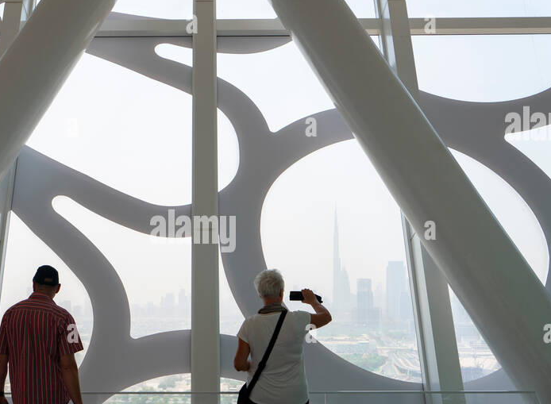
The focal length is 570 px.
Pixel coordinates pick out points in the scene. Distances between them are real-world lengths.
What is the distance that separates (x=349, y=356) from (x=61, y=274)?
10.4 ft

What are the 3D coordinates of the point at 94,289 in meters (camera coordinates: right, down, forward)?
(-1.94, 0.93, 5.81)

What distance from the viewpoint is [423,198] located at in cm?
474

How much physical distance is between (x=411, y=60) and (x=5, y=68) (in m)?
4.33

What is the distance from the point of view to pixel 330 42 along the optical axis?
5.06m

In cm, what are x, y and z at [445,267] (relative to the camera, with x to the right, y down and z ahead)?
(135, 54, 480)

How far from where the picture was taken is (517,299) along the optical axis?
14.8 ft

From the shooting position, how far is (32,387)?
3365 mm

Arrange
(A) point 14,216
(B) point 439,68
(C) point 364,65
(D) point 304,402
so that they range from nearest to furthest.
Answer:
(D) point 304,402 → (C) point 364,65 → (A) point 14,216 → (B) point 439,68

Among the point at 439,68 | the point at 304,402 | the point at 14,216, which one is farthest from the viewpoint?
the point at 439,68

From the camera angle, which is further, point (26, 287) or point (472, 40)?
point (472, 40)

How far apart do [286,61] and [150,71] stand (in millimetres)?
1600

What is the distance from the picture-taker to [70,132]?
20.9 feet

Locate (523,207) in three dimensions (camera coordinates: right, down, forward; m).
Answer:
(2.69, 0.10, 6.78)

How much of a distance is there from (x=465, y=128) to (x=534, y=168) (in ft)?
2.83

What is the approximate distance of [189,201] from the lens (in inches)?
245

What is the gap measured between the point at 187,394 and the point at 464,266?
244 cm

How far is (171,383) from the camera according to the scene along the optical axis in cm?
556

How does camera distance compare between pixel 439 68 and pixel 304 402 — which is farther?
pixel 439 68

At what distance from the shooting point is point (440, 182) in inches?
187

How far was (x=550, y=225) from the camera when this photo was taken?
672 cm

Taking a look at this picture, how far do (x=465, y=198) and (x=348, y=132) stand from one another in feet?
7.53

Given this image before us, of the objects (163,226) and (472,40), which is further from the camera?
(472,40)
